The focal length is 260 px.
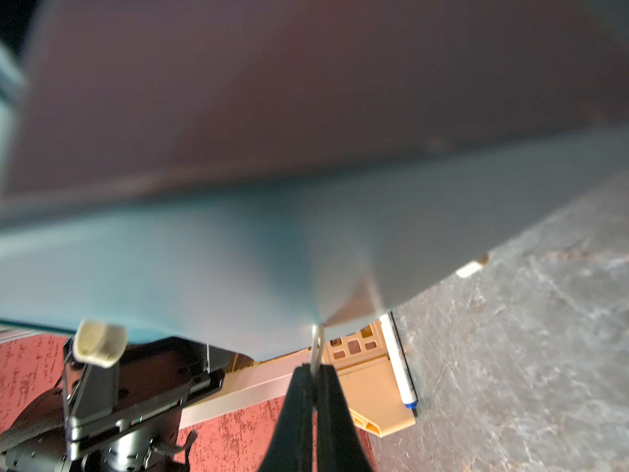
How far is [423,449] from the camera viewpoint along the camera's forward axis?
305 mm

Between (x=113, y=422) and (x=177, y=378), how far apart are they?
0.042m

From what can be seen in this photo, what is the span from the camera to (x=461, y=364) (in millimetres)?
207

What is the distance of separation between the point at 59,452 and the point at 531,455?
1.129 ft

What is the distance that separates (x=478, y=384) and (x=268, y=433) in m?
0.570

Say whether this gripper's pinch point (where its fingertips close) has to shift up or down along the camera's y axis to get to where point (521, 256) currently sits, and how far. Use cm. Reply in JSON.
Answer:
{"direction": "up", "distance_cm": 3.9}

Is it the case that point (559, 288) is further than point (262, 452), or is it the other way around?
point (262, 452)

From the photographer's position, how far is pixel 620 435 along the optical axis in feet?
0.364

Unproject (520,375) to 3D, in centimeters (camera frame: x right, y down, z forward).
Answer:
(11.8, 7.5, 15.4)

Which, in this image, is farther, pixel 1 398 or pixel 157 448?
pixel 1 398

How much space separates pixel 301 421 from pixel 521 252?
0.136 meters

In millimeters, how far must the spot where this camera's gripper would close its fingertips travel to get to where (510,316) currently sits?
126

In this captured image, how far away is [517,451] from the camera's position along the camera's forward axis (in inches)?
6.63

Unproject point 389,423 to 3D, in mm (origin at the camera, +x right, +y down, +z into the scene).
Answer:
(83, 192, 295)

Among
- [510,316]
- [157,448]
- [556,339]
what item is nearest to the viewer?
[556,339]

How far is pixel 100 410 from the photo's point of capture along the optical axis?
16.3 cm

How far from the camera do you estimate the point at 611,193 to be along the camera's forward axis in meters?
0.097

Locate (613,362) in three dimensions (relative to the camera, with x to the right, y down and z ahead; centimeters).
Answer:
(12.1, 4.8, 10.8)

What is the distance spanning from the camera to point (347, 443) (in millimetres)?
64

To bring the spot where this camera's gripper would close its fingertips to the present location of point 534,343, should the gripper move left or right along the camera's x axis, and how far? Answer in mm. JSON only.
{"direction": "right", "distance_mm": 116}

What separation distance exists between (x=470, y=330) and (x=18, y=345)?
3.222 feet

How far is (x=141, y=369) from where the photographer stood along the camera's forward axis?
0.203 m

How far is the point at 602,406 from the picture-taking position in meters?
0.115

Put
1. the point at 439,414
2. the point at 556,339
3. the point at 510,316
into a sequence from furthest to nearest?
the point at 439,414, the point at 510,316, the point at 556,339

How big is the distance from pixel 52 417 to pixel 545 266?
37.0 cm

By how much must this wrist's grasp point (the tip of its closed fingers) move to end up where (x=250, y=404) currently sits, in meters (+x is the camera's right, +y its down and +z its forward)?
(-0.092, 0.177, 0.288)
